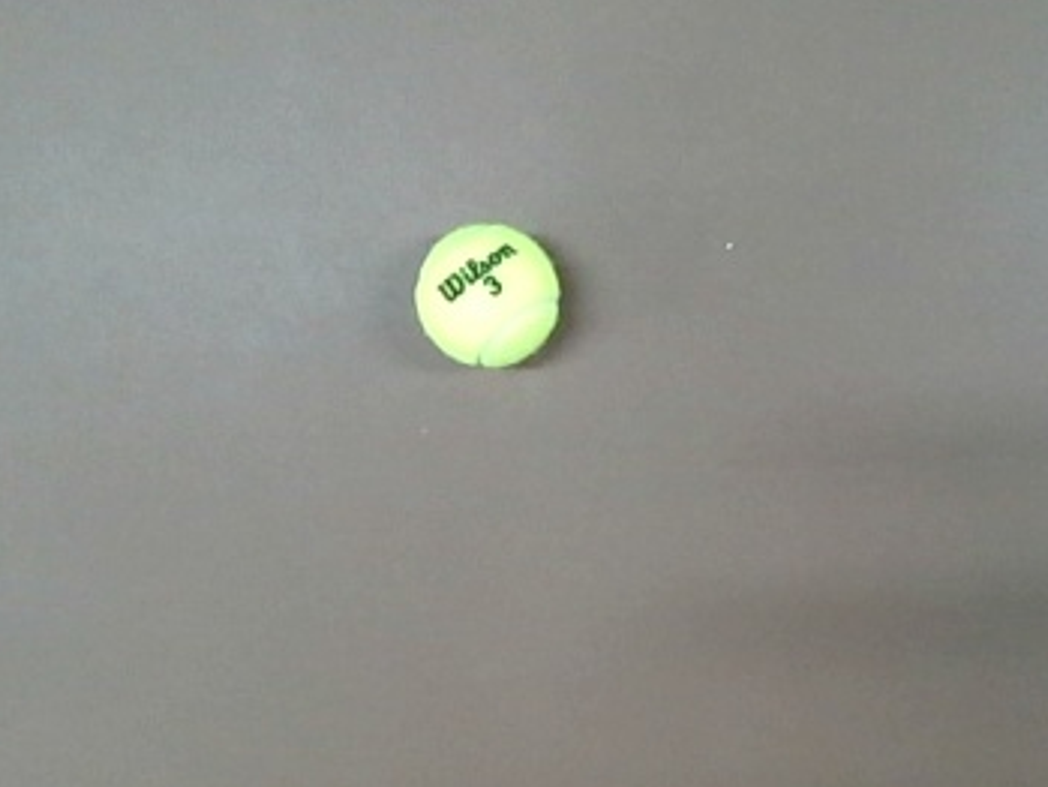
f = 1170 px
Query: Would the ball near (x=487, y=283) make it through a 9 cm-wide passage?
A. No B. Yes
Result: B
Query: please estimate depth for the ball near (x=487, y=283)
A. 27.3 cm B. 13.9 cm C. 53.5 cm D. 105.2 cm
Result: C
